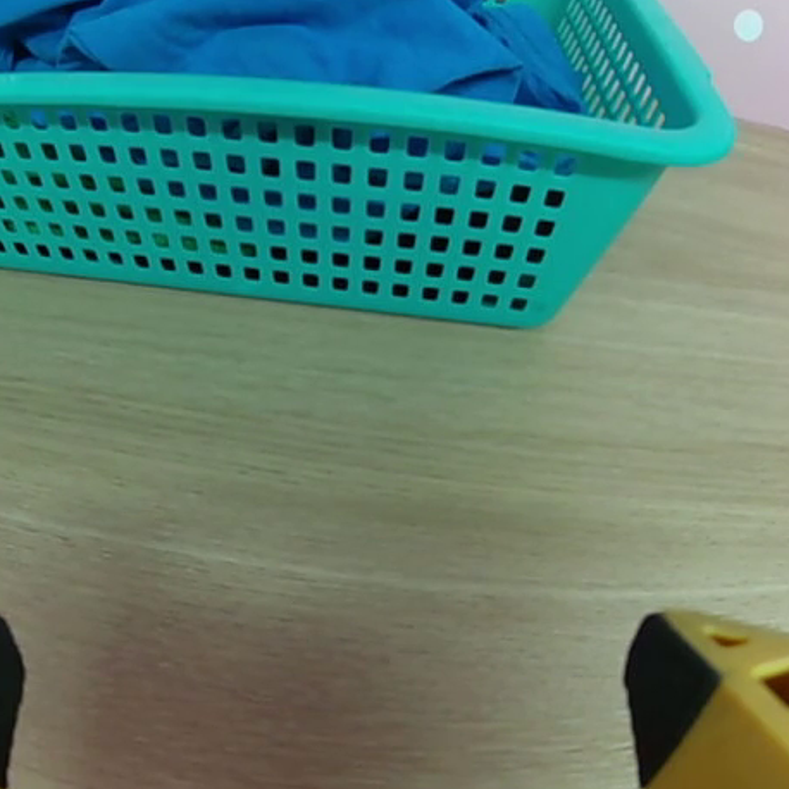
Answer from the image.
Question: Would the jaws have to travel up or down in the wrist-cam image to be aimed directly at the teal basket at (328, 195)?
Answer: Up

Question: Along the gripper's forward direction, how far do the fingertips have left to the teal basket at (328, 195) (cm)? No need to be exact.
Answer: 15 centimeters

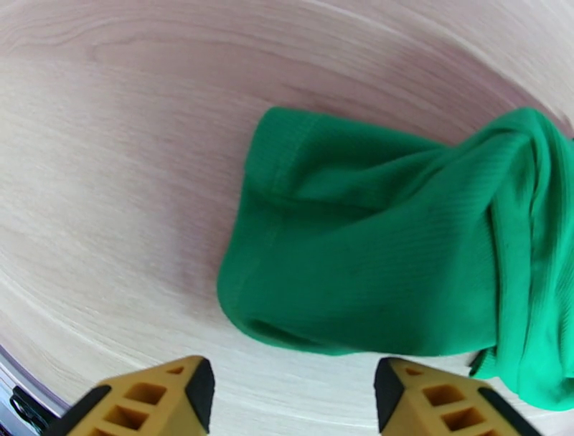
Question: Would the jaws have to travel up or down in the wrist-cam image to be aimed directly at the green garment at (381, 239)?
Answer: Up

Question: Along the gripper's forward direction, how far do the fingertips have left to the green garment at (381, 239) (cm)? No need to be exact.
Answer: 2 centimeters

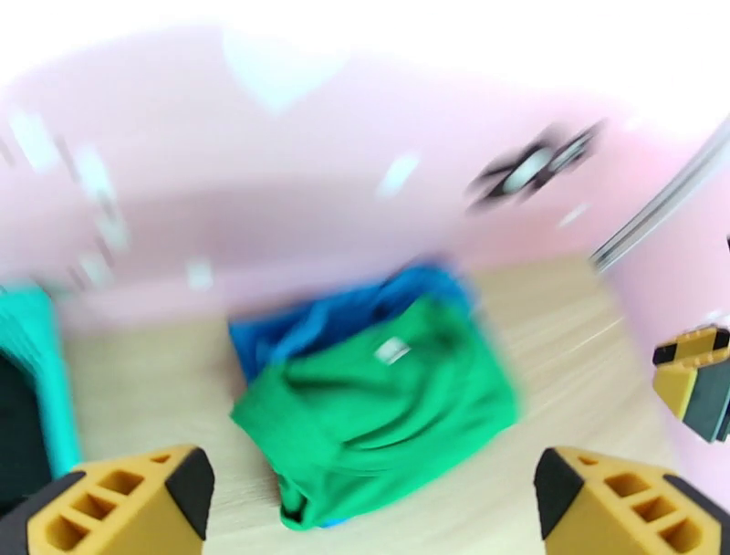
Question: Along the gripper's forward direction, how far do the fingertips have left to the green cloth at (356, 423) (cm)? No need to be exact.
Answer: 14 centimeters

